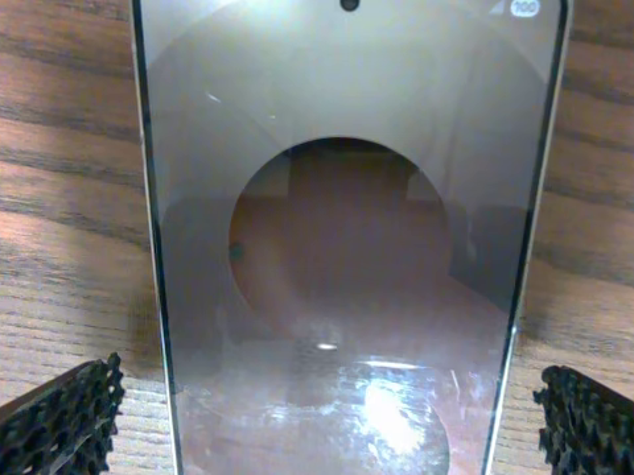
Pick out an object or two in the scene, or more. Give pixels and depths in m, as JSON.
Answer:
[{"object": "phone", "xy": [337, 238], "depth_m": 0.093}]

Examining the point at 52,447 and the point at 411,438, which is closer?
the point at 52,447

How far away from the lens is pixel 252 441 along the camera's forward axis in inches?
4.23

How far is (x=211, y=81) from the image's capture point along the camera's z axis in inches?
3.34

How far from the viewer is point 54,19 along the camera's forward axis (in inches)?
3.35

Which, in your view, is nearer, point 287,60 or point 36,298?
point 287,60

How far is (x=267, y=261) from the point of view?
0.095 metres

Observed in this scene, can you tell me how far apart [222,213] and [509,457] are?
0.100 meters

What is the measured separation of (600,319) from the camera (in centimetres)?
10.1

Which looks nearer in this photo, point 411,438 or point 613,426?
point 613,426

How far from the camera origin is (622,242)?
95mm

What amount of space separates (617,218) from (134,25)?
110mm

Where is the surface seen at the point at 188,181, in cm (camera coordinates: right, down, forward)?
(-2.7, -1.2, 9.1)

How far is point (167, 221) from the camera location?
9.4 centimetres

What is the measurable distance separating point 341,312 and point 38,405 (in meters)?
0.059

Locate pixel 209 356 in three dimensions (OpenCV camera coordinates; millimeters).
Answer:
(-25, 28, 102)

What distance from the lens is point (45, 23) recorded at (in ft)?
0.280
